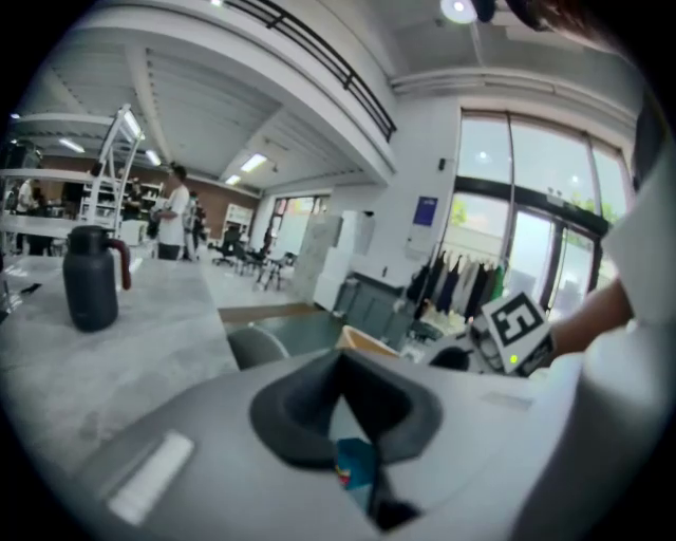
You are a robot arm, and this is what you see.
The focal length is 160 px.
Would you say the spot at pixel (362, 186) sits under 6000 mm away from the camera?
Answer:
yes
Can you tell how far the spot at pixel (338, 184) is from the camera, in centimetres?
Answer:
327.3 cm
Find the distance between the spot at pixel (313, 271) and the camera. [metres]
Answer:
2.914 m
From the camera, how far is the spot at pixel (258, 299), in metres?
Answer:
2.654 m
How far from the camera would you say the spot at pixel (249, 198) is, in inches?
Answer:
207.4 in
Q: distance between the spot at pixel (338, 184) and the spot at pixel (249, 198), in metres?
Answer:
4.002 m
